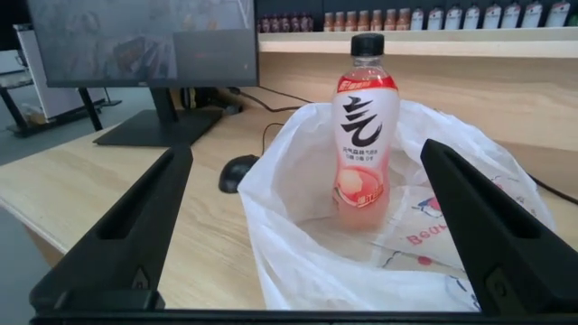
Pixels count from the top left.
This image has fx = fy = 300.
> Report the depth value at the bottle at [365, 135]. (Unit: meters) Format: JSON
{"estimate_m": 0.282}
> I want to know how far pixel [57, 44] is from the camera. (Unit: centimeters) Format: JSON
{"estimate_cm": 60.4}
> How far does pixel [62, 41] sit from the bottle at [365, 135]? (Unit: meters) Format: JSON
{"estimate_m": 0.655}
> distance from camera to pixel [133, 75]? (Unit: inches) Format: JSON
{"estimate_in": 23.7}
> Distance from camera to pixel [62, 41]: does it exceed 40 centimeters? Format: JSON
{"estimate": true}
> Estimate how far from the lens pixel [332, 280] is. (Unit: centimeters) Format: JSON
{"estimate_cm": 23.4}
